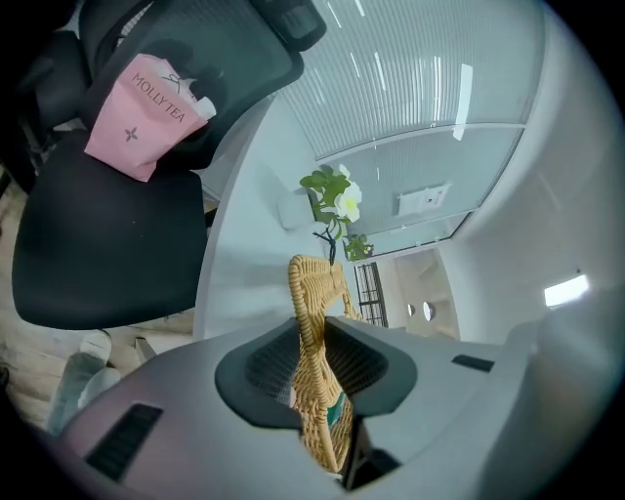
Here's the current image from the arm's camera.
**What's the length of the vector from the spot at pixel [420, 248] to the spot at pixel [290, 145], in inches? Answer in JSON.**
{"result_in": 104.0}

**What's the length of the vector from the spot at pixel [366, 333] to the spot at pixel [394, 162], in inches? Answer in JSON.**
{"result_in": 41.7}

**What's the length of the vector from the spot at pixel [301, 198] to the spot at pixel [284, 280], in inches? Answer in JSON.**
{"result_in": 5.6}

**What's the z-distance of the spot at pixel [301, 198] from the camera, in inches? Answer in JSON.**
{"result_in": 9.5}

